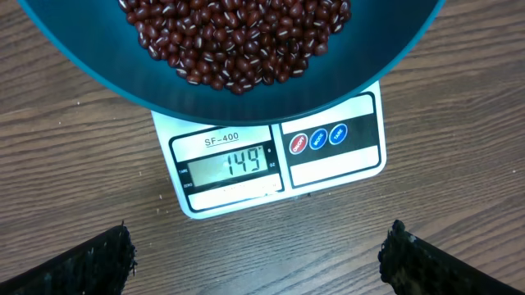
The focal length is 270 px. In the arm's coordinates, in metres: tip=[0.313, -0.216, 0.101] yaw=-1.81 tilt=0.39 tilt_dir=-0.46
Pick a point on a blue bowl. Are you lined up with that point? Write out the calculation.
Blue bowl: at (84, 24)
Spot straight below the gripper: (250, 185)
Error right in the picture ≈ -0.072 m
Error up in the picture ≈ 0.083 m
Picture right, in the arm's axes = (cos(yaw), sin(yaw)) = (cos(-1.81), sin(-1.81)) = (-0.237, -0.972)
Picture up, in the arm's axes = (-sin(yaw), cos(yaw)) = (0.972, -0.237)
Move = error right × picture right + error up × picture up = -0.072 × (-0.237, -0.972) + 0.083 × (0.972, -0.237) = (0.098, 0.050) m
New position = tip + move = (0.313, -0.216) + (0.098, 0.050) = (0.411, -0.166) m
Distance to move = √(0.098² + 0.050²) = 0.110 m
Lined up (within 0.02 m)? 0.110 ≥ 0.02, so no
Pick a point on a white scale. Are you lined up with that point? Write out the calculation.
White scale: at (241, 167)
Spot straight below the gripper: (250, 185)
Error right in the picture ≈ -0.006 m
Error up in the picture ≈ 0.014 m
Picture right, in the arm's axes = (cos(yaw), sin(yaw)) = (cos(-1.81), sin(-1.81)) = (-0.237, -0.972)
Picture up, in the arm's axes = (-sin(yaw), cos(yaw)) = (0.972, -0.237)
Move = error right × picture right + error up × picture up = -0.006 × (-0.237, -0.972) + 0.014 × (0.972, -0.237) = (0.015, 0.003) m
New position = tip + move = (0.313, -0.216) + (0.015, 0.003) = (0.328, -0.213) m
Distance to move = √(0.015² + 0.003²) = 0.015 m
Lined up (within 0.02 m)? 0.015 < 0.02, so yes
